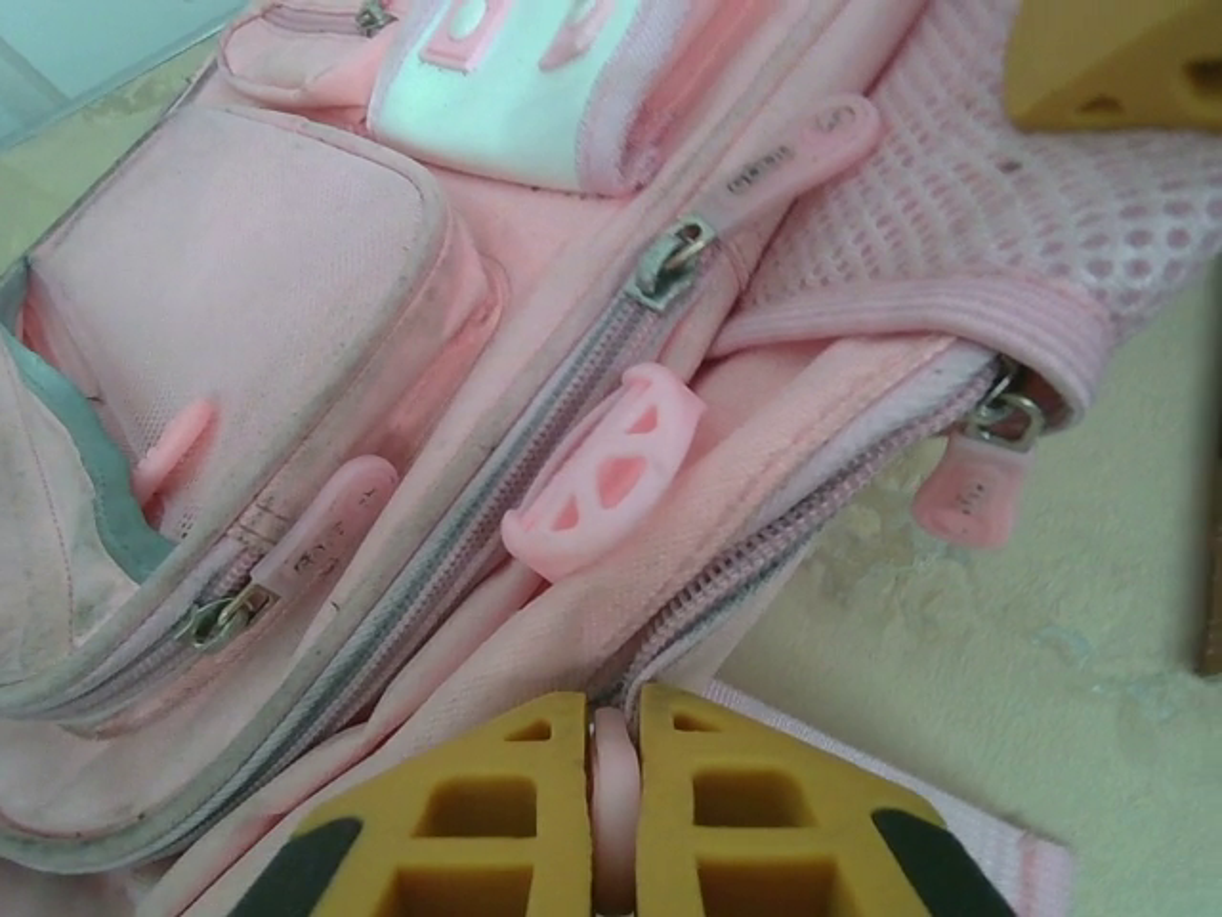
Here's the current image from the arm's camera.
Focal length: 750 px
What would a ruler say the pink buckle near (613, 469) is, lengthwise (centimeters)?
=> About 3.1cm.
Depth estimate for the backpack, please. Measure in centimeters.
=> Its depth is about 11.1cm.
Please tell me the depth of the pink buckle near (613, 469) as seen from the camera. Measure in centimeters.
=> The pink buckle near (613, 469) sits about 9.6cm away.
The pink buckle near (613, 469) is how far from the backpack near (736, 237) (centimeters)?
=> I'd say 4.2cm.
